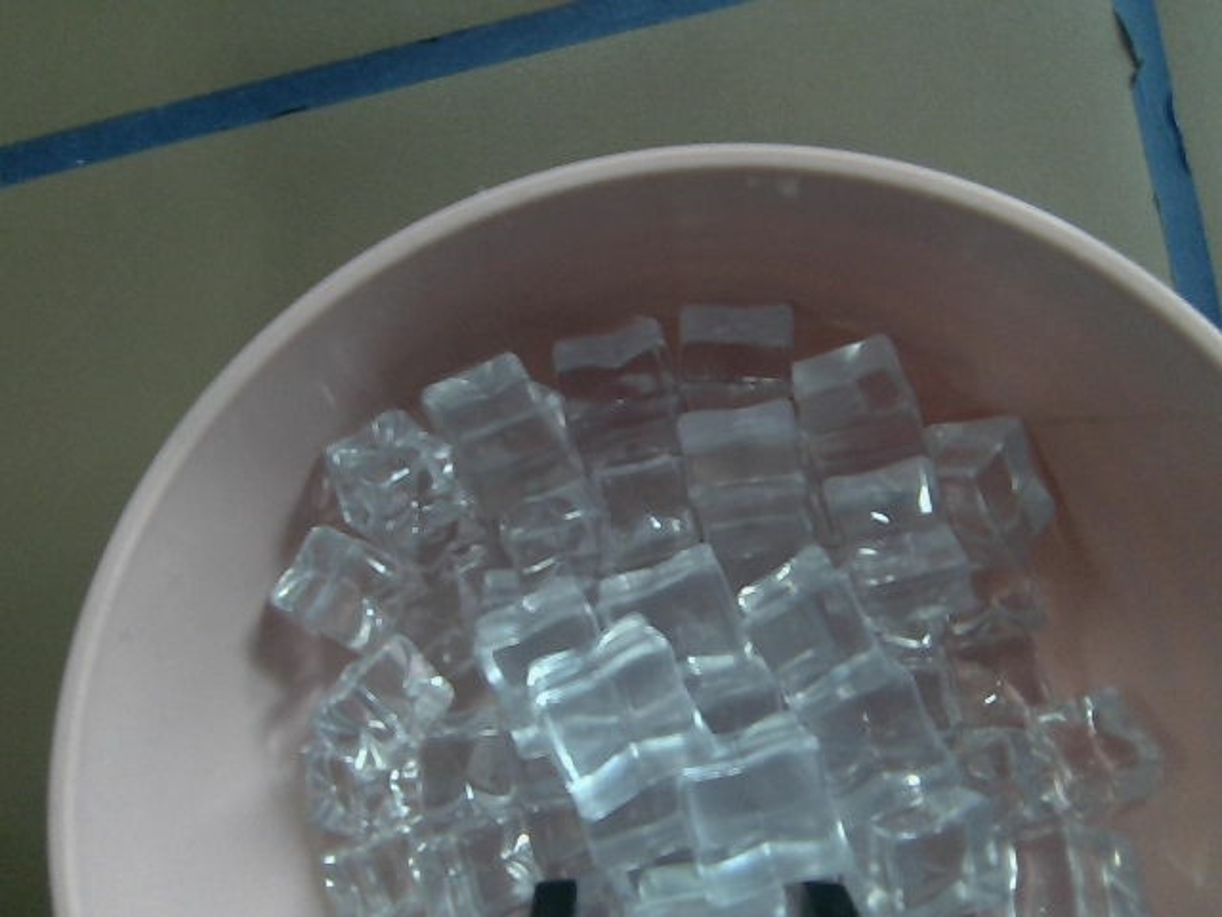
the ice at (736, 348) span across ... 2.2 centimetres
